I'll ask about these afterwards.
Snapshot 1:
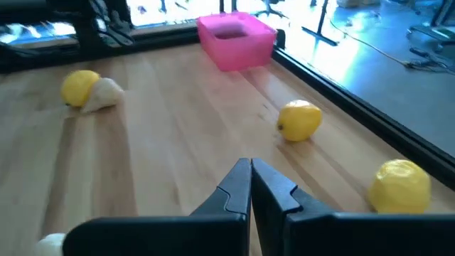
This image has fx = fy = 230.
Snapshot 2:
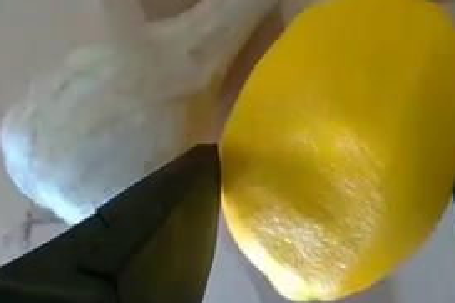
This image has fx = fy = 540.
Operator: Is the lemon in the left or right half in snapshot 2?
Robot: right
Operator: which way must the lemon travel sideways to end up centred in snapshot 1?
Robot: right
